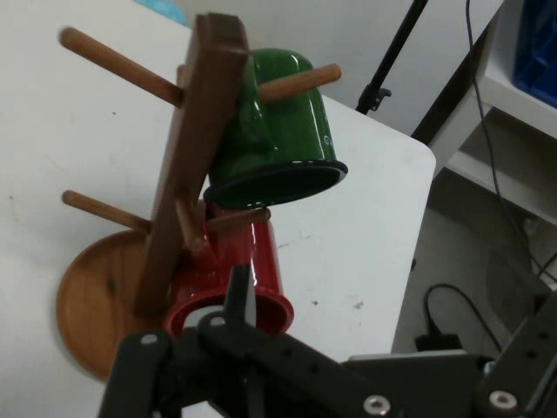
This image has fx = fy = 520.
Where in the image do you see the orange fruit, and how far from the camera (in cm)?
I don't see the orange fruit anywhere in the frame.
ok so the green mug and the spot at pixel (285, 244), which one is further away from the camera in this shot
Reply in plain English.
The more distant is the spot at pixel (285, 244).
